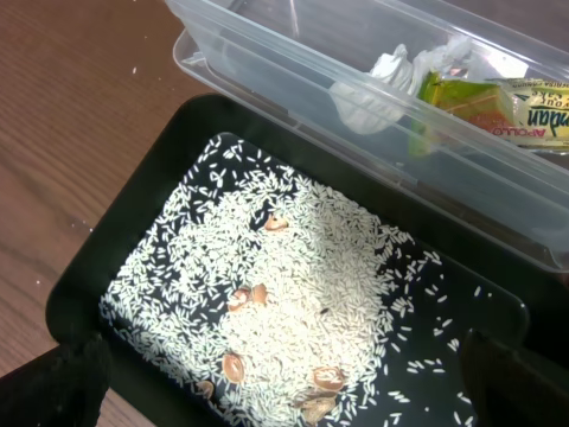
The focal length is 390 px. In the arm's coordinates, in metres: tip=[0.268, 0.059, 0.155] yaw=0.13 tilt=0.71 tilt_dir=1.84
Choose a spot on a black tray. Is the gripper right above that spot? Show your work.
Black tray: pixel (136, 201)
Spot straight below the gripper: (307, 327)
Offset right in the picture ~ -0.114 m
Offset up in the picture ~ 0.082 m
Picture right, in the arm's axes = (cos(yaw), sin(yaw)) = (cos(0.13), sin(0.13)) = (0.992, 0.130)
Picture up, in the arm's axes = (-sin(yaw), cos(yaw)) = (-0.130, 0.992)
Move = offset right * picture right + offset up * picture up = -0.114 * (0.992, 0.130) + 0.082 * (-0.130, 0.992) = (-0.124, 0.067) m
Target = tip + move = (0.268, 0.059) + (-0.124, 0.067) = (0.144, 0.126) m
Length of the move = sqrt((-0.124)**2 + 0.067**2) = 0.141 m
Lined up (within 0.02 m)? 0.141 >= 0.02, so no
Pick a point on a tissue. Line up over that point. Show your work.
Tissue: pixel (372, 99)
Spot straight below the gripper: (307, 327)
Offset right in the picture ~ 0.037 m
Offset up in the picture ~ 0.111 m
Picture right, in the arm's axes = (cos(yaw), sin(yaw)) = (cos(0.13), sin(0.13)) = (0.992, 0.130)
Picture up, in the arm's axes = (-sin(yaw), cos(yaw)) = (-0.130, 0.992)
Move = offset right * picture right + offset up * picture up = 0.037 * (0.992, 0.130) + 0.111 * (-0.130, 0.992) = (0.022, 0.115) m
Target = tip + move = (0.268, 0.059) + (0.022, 0.115) = (0.290, 0.174) m
Length of the move = sqrt(0.022**2 + 0.115**2) = 0.117 m
Lined up to begin with (within 0.02 m)? 0.117 >= 0.02, so no
